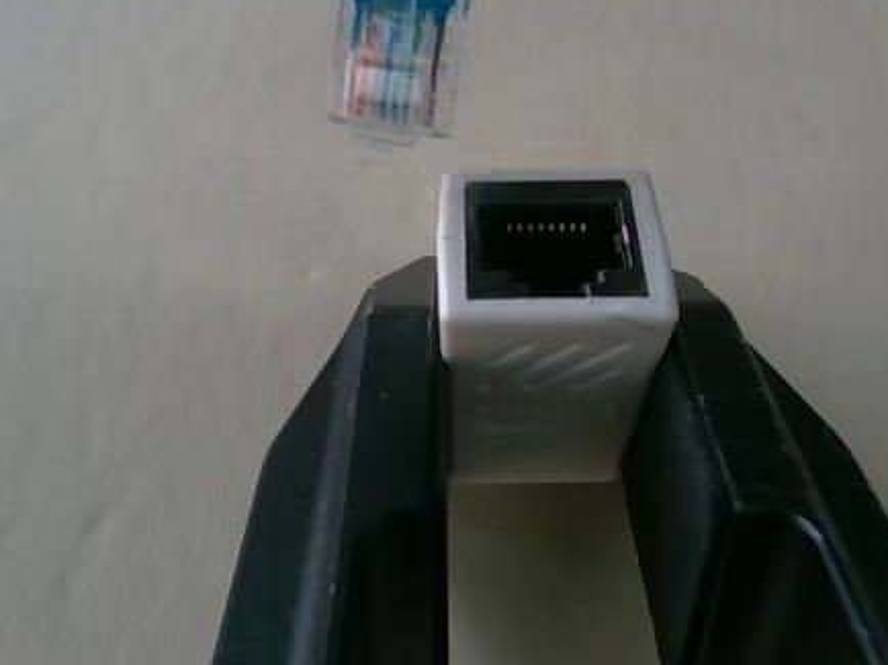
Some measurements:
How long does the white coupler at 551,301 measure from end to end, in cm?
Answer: Around 3.2 centimetres.
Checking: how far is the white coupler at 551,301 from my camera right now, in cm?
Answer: Around 7.0 centimetres.
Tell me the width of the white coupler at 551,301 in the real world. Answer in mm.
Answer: Around 20 millimetres.
